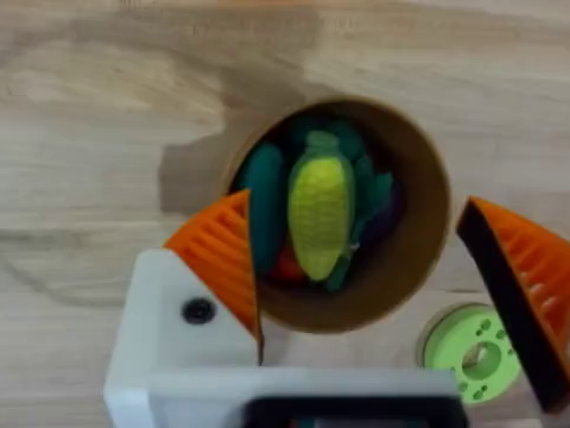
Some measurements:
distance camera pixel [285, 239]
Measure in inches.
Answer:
10.5 inches
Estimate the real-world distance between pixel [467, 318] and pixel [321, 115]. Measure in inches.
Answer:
9.3 inches
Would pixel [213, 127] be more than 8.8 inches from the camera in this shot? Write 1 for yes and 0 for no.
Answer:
1
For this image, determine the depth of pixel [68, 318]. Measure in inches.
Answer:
12.4 inches
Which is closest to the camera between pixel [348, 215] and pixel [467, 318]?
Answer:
Pixel [348, 215]
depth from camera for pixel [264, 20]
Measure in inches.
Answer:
12.9 inches
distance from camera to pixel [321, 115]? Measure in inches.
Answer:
10.7 inches
